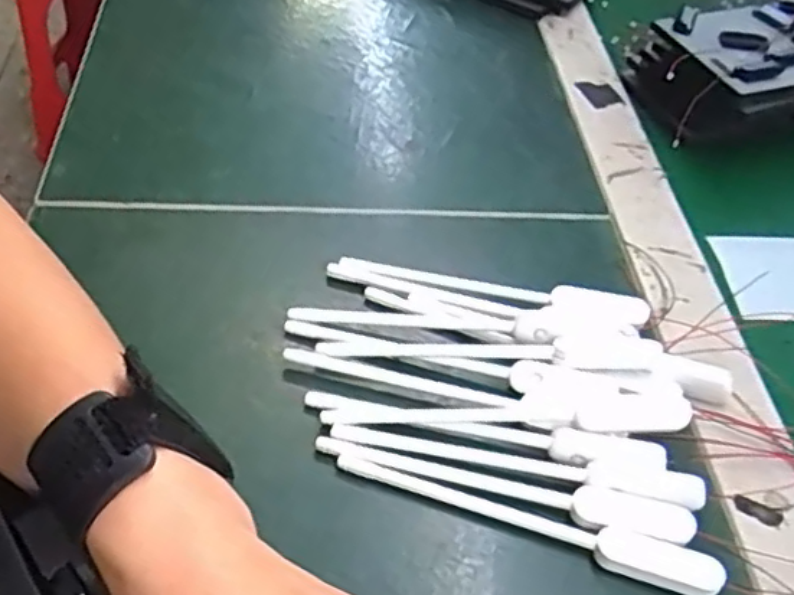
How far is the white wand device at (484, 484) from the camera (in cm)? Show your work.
Edge pixels: (322, 452), (694, 532)
True size ~ 14.5 cm
Size in the image = sqrt((694 - 322)**2 + (532 - 452)**2) = 381 px
Focal length ~ 810 px
Depth = focal length * true size / size in the image = 810 * 14.5 / 381 = 30.8 cm
